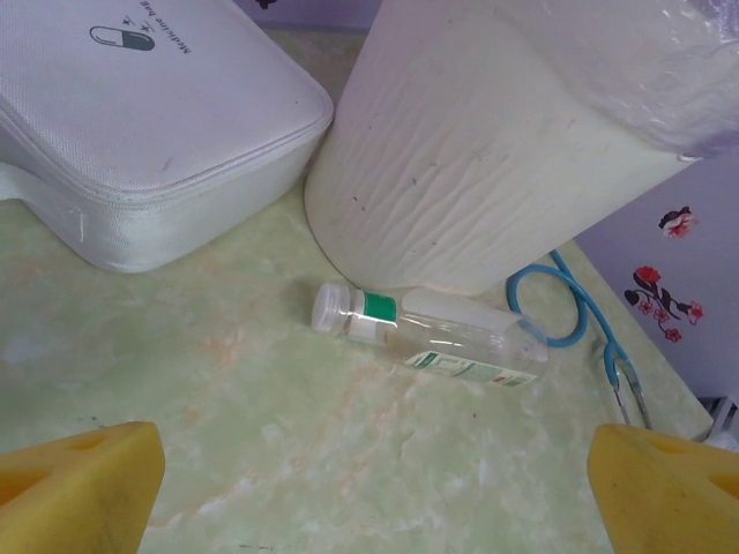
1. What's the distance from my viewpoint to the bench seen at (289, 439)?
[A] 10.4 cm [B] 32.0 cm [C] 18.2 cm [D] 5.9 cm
B
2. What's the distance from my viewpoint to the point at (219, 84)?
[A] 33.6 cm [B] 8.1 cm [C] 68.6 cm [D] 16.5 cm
A
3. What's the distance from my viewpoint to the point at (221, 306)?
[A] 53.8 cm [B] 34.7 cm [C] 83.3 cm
B
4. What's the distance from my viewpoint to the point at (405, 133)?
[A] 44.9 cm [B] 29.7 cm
B
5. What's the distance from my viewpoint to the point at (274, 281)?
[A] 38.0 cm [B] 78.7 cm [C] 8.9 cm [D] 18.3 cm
A
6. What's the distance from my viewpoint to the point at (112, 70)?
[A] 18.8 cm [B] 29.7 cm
B
